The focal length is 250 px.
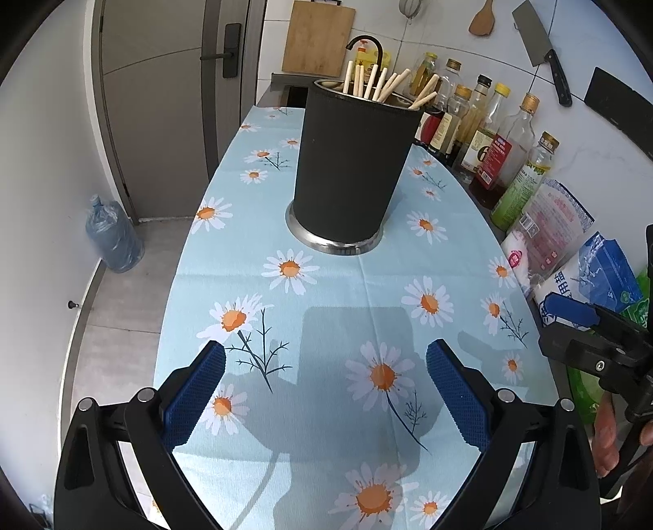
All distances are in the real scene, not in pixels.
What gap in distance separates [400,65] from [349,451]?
126.2 cm

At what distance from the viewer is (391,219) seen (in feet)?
1.09

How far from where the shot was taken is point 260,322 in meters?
0.21

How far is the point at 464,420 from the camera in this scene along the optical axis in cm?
7.1

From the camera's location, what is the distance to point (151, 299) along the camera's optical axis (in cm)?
110.2

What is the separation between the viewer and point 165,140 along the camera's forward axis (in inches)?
39.50

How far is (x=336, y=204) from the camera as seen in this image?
234 millimetres

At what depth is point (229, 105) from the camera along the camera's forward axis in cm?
94.8

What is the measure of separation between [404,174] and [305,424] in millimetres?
429

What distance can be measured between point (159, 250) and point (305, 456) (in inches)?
61.40

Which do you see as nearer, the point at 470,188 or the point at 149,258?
the point at 470,188

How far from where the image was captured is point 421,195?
391mm

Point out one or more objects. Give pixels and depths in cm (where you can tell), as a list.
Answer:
- water jug (115, 237)
- daisy tablecloth (346, 294): 24.3 cm
- tall black utensil holder (350, 162): 19.7 cm
- cleaver (543, 52)

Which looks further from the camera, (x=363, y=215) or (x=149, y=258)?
(x=149, y=258)

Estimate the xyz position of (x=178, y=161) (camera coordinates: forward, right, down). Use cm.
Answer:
(113.0, -83.7, -62.3)

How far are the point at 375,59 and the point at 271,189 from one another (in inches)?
37.04

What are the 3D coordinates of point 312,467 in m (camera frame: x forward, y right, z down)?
(0.142, -0.012, 0.140)

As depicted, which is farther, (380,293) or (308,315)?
(380,293)
